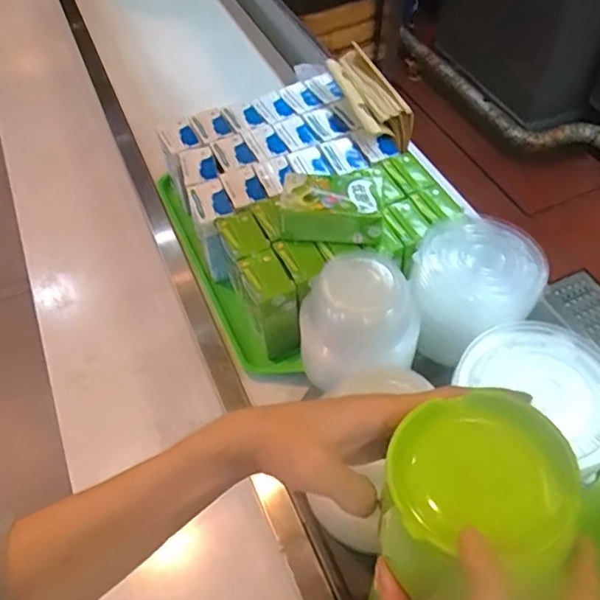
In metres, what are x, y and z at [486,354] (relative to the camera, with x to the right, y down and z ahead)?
(0.168, 0.049, 0.525)

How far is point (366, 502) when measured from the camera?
0.322 metres

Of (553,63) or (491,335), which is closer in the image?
(491,335)

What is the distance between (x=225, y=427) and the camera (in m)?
0.361

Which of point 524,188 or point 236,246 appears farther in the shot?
point 524,188

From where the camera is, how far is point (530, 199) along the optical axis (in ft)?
5.717

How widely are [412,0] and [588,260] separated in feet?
3.648

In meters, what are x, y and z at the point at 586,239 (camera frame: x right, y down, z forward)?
(0.834, -0.177, 1.704)

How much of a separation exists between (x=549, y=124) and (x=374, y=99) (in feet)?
4.567

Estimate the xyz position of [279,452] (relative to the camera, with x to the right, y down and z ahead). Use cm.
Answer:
(-1.2, 8.7, 33.3)

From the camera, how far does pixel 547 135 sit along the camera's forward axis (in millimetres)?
1829

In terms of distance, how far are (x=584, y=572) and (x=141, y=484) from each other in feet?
0.790

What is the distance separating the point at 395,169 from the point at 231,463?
44.9 cm

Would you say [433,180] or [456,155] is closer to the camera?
[433,180]

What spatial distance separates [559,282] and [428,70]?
91.4cm

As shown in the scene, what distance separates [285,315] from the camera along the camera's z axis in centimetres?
61.2

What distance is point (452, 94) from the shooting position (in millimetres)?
1981

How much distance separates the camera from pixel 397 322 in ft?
1.789

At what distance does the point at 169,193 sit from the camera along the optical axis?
80.6 cm

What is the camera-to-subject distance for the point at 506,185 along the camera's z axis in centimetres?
177.8

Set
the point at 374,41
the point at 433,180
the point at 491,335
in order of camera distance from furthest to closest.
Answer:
the point at 374,41 > the point at 433,180 > the point at 491,335

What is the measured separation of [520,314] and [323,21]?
1.020m

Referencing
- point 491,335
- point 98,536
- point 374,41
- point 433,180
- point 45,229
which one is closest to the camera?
point 98,536
